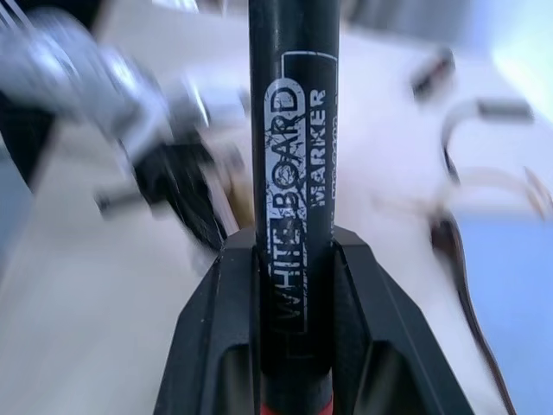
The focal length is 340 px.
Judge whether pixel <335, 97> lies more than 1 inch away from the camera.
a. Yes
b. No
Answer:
a
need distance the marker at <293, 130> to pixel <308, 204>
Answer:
0.6 inches.
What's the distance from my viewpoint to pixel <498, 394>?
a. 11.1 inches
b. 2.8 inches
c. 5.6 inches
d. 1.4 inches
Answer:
a
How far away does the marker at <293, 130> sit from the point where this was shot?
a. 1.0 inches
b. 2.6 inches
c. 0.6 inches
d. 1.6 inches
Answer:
b
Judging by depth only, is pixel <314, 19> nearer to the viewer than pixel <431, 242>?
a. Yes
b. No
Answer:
a
